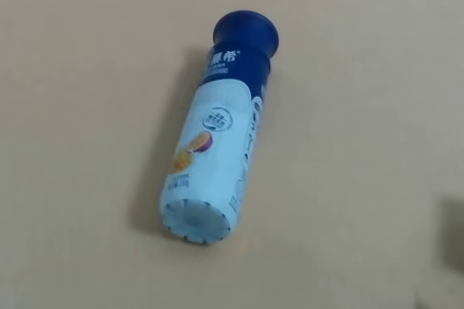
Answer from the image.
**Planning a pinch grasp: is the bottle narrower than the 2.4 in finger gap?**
Yes.

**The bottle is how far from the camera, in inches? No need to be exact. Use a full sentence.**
From the lens, the bottle is about 15 in away.

